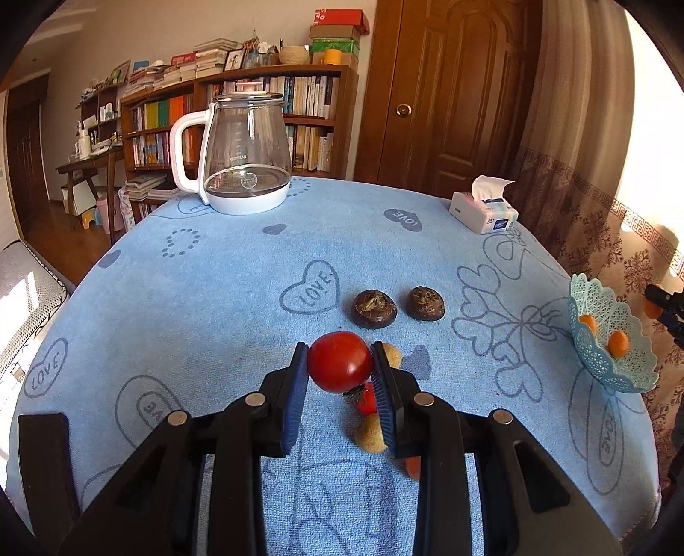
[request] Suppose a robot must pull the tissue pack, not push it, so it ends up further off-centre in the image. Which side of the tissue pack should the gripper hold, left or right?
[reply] right
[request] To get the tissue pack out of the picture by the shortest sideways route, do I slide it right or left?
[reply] right
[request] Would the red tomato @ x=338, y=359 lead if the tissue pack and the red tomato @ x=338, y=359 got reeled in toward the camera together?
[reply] yes
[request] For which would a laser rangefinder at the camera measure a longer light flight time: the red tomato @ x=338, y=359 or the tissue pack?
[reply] the tissue pack
